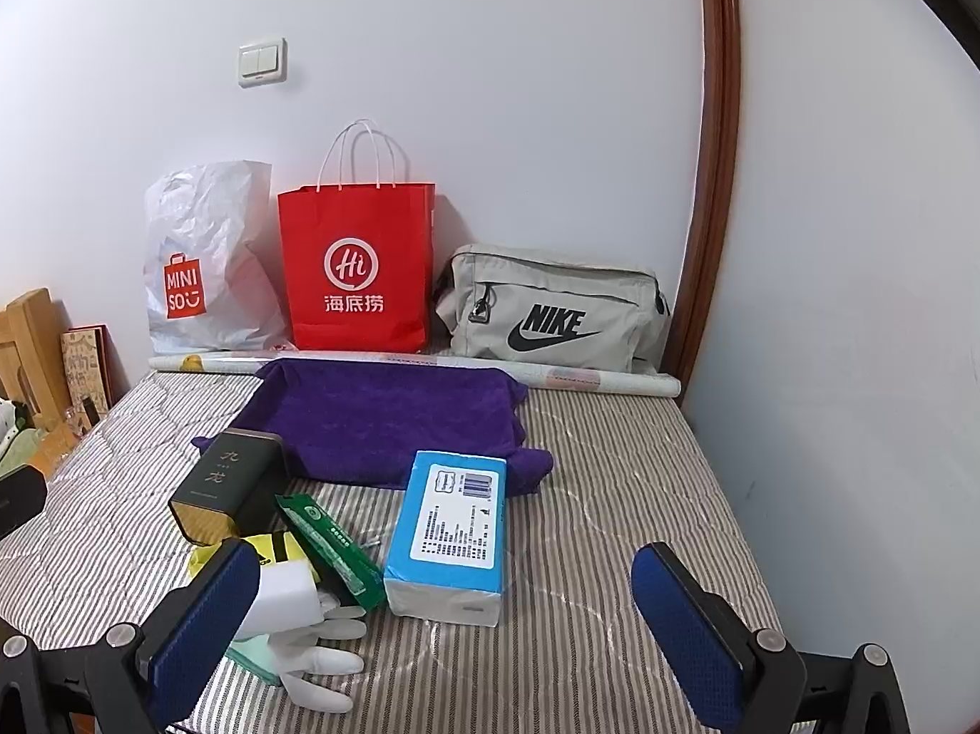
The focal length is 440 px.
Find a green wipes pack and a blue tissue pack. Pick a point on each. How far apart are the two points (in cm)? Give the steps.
Green wipes pack: pixel (339, 561), depth ≈ 34.1 cm
Blue tissue pack: pixel (446, 548), depth ≈ 33.0 cm
Offset in the image plane ≈ 8.9 cm
Depth offset = 34.1 - 33.0 = 1.1 cm
Straight-line distance = √(offset in the image plane² + depth offset²) = √(8.9² + 1.1²) = 9.0 cm
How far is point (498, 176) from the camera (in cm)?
65.6
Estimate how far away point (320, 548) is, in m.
0.34
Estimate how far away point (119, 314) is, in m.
0.78
